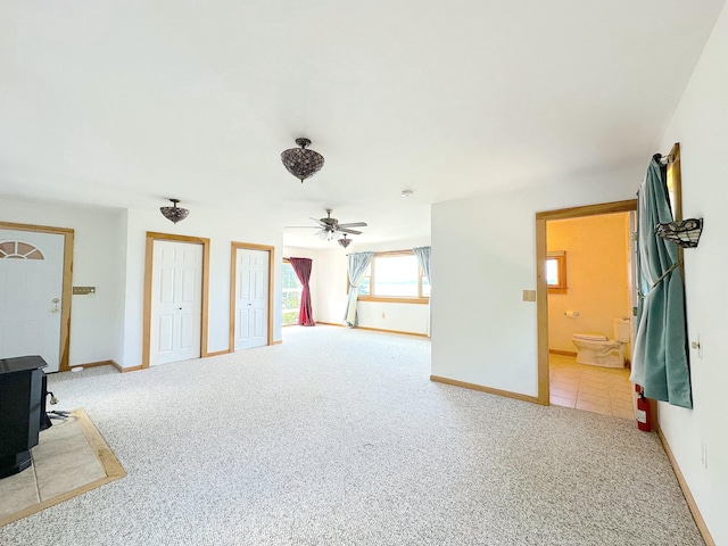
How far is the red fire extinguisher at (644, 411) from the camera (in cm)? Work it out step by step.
Edge pixels: (642, 388), (644, 431)
Physical size ≈ 35.7 cm
Size in the image = √((644 − 642)² + (431 − 388)²) = 43 px
Focal length ≈ 320 px
Depth = focal length × physical size ÷ size in the image = 320 × 35.7 ÷ 43 = 265.7 cm
